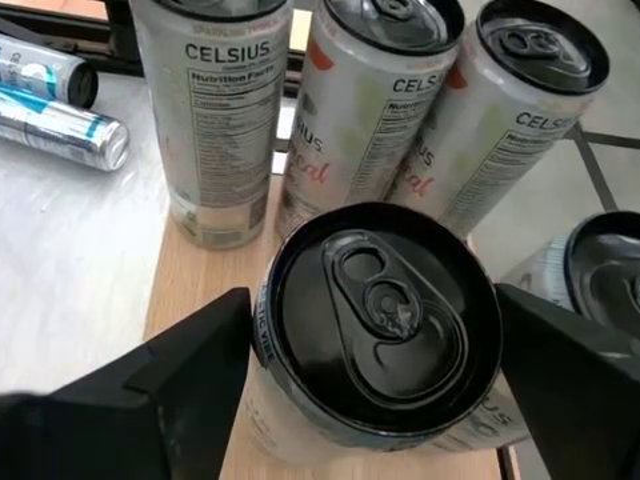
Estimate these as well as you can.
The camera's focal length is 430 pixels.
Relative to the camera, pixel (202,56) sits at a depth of 6 in.
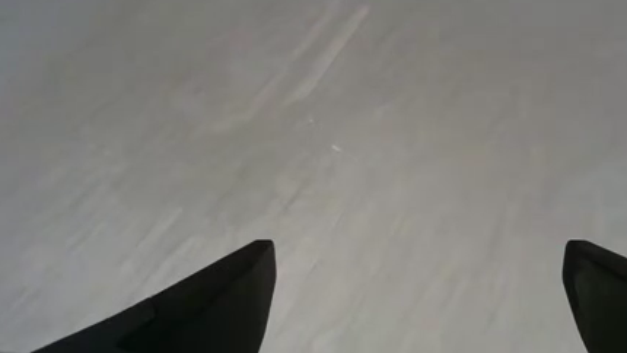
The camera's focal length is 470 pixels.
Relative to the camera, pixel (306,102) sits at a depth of 10 in.
